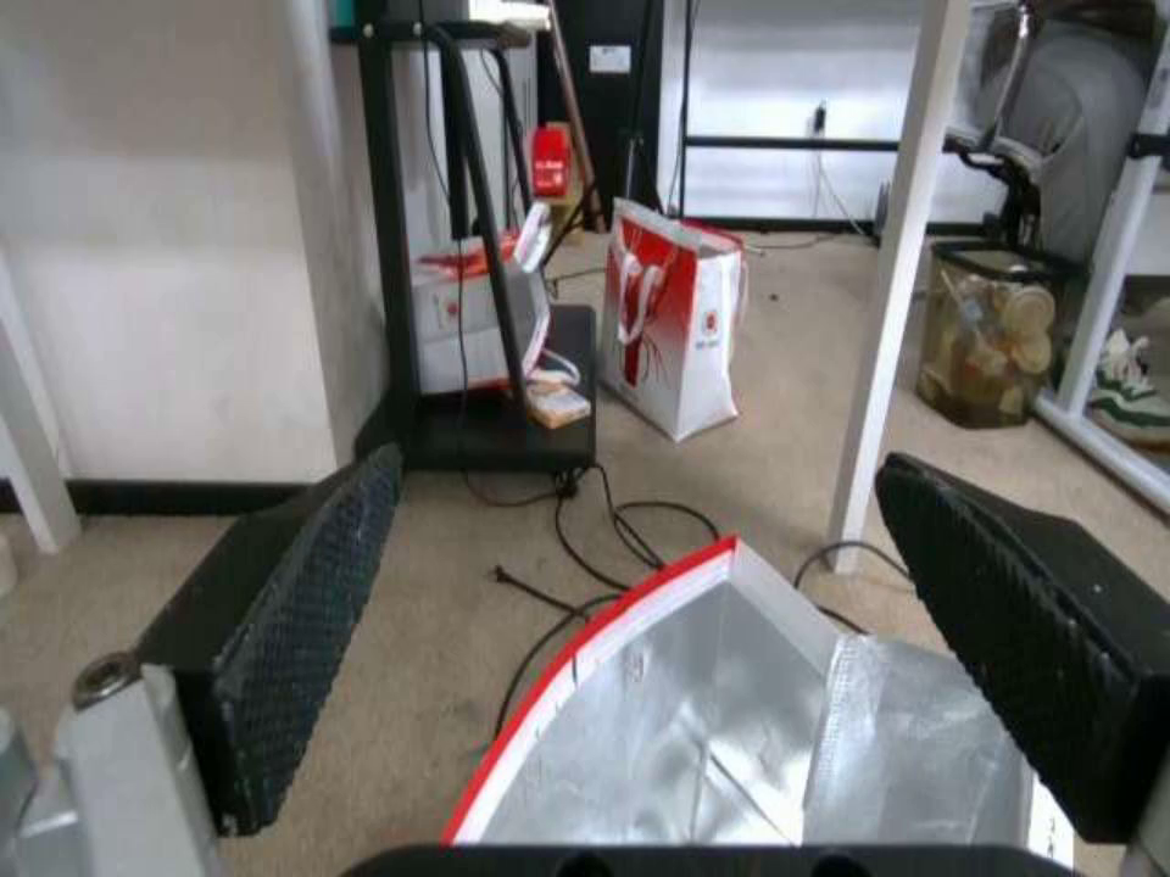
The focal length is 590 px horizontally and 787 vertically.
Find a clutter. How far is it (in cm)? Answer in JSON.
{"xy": [677, 275], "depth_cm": 112.2}
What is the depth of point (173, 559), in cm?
89.3
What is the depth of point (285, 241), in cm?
83.1
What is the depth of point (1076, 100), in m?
1.143
